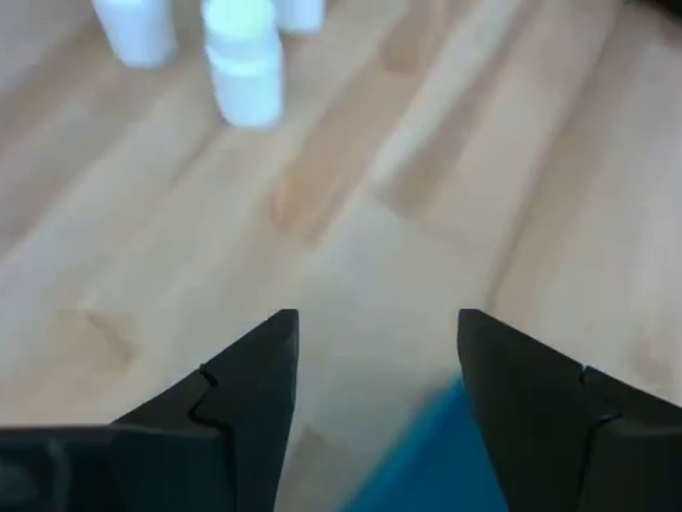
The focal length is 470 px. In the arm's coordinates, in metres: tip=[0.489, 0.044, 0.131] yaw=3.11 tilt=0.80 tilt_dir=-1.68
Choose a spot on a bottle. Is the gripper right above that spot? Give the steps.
Bottle: at (243, 49)
Spot straight below the gripper: (342, 407)
Error right in the image ≈ -0.056 m
Error up in the image ≈ 0.162 m
Image right, in the arm's axes = (cos(yaw), sin(yaw)) = (cos(3.11), sin(3.11)) = (-1.000, 0.032)
Image up, in the arm's axes = (-sin(yaw), cos(yaw)) = (-0.032, -1.000)
Move = error right * image right + error up * image up = -0.056 * (-1.000, 0.032) + 0.162 * (-0.032, -1.000) = (0.051, -0.164) m
Goal = tip + move = (0.489, 0.044) + (0.051, -0.164) = (0.540, -0.120) m
Length of the move = sqrt(0.051^2 + (-0.164)^2) = 0.172 m
Lined up (within 0.02 m)? 0.172 >= 0.02, so no
